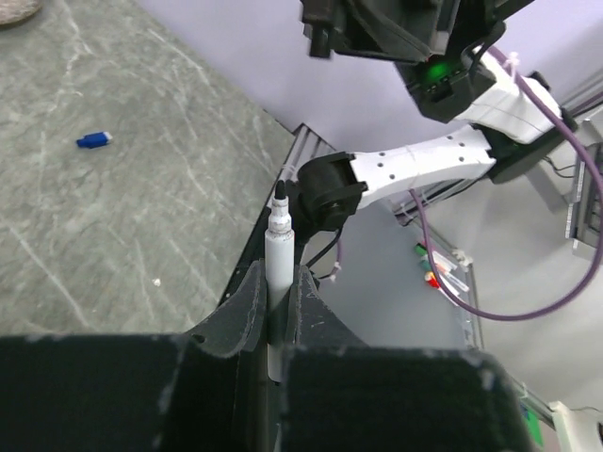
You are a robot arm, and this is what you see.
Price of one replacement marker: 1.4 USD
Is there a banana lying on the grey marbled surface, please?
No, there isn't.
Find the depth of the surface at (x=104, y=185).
Approximately 41.7 centimeters
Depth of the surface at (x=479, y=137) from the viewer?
Approximately 48.4 centimeters
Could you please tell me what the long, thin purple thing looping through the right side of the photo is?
A cable
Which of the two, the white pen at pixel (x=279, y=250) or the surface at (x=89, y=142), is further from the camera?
The surface at (x=89, y=142)
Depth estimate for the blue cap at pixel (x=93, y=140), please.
Approximately 42.4 centimeters
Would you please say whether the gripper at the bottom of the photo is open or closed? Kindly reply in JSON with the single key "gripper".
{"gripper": "closed"}
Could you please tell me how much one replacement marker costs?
1.4 USD
